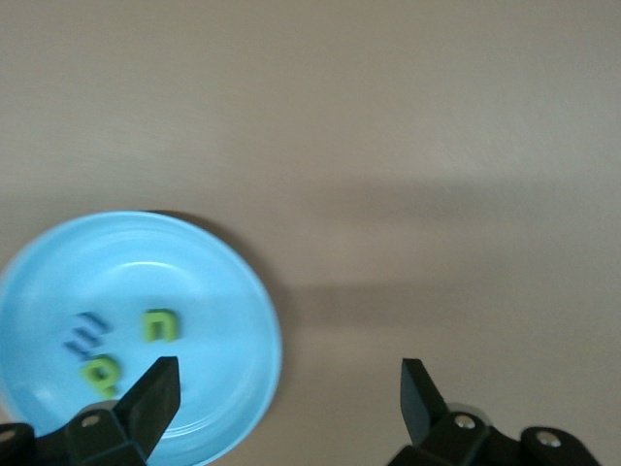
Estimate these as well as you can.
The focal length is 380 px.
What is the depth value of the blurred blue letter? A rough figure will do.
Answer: 27 cm
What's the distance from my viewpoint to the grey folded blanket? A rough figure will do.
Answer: no grey folded blanket in view
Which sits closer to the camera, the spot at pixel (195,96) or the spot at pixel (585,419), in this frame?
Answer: the spot at pixel (195,96)
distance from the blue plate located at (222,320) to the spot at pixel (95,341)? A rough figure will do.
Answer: 10 cm
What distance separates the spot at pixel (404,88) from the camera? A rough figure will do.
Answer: 27 cm
